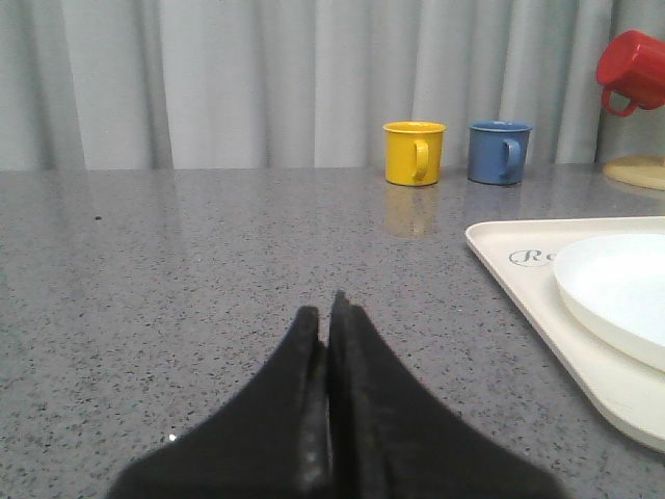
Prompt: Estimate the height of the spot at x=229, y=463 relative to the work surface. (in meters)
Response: Its height is 0.118 meters.

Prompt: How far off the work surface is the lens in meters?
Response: The camera is at 0.163 meters.

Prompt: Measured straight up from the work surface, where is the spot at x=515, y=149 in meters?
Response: Its height is 0.043 meters.

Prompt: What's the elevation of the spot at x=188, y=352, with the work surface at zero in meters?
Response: It's 0.000 meters up.

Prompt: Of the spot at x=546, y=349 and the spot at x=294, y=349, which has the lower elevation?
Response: The spot at x=546, y=349 is lower.

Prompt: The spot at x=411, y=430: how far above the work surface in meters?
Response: Its height is 0.114 meters.

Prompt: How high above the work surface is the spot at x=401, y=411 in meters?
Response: Its height is 0.113 meters.

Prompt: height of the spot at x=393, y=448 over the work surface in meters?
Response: It's 0.116 meters up.

